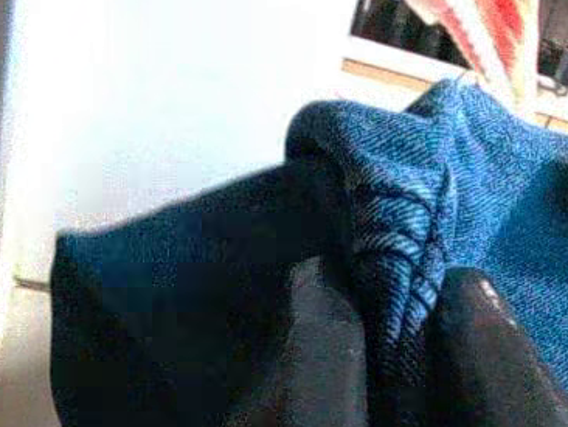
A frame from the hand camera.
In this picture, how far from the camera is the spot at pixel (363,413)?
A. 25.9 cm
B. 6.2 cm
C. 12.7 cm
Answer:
B
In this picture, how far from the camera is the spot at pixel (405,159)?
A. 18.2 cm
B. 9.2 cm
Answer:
B
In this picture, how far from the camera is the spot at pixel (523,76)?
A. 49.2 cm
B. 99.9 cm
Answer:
A
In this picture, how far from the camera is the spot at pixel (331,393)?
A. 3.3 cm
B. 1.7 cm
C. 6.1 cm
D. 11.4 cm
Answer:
C
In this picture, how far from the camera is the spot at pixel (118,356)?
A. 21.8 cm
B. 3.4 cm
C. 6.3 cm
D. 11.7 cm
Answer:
D
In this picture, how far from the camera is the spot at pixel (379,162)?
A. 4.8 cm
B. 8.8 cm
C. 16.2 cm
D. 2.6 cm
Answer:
B
